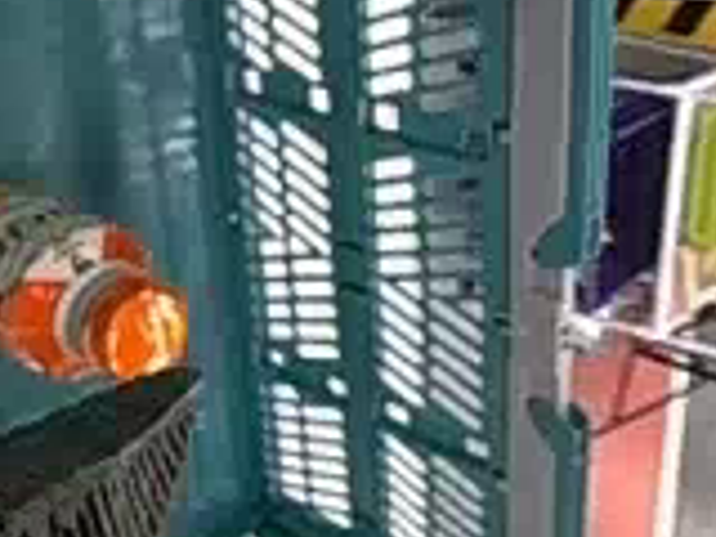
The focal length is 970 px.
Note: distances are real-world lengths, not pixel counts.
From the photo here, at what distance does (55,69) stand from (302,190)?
0.431 ft

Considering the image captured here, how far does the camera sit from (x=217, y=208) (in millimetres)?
586

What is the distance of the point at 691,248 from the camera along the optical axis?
1964 millimetres

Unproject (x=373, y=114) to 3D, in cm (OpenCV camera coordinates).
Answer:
(0.9, -7.9, 50.3)

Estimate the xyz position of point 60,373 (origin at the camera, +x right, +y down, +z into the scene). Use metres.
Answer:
(-0.115, 0.041, 0.426)

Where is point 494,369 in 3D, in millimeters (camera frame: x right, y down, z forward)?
(68, 50, 481)

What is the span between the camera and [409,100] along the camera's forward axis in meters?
0.46

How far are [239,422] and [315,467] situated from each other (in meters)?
0.06

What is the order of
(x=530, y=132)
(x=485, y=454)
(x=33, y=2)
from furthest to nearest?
(x=485, y=454), (x=33, y=2), (x=530, y=132)

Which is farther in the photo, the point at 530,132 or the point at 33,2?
the point at 33,2

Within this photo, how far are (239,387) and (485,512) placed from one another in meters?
0.18

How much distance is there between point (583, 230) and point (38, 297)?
0.22 metres

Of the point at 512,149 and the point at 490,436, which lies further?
the point at 490,436

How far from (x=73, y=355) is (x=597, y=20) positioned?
0.800ft

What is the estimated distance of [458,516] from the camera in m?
0.55

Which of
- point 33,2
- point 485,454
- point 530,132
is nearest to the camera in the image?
point 530,132

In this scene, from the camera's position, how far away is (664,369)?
3112 millimetres

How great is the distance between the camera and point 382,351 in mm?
539

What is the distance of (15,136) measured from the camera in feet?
1.61

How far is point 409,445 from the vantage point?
0.55 meters

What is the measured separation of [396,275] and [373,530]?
0.18 meters

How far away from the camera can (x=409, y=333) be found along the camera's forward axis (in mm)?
519
